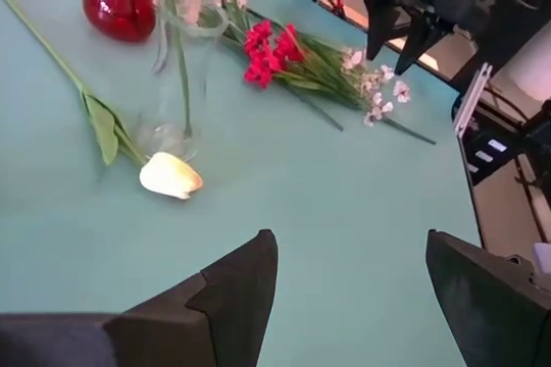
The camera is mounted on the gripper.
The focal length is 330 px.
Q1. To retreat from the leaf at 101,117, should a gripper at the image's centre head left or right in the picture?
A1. right

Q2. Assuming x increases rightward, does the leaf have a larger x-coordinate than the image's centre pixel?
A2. no

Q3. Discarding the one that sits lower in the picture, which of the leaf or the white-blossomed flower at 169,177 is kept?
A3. the leaf

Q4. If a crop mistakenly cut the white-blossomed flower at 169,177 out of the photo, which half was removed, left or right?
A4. left

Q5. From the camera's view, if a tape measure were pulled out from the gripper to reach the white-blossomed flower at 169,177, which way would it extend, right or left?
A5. left

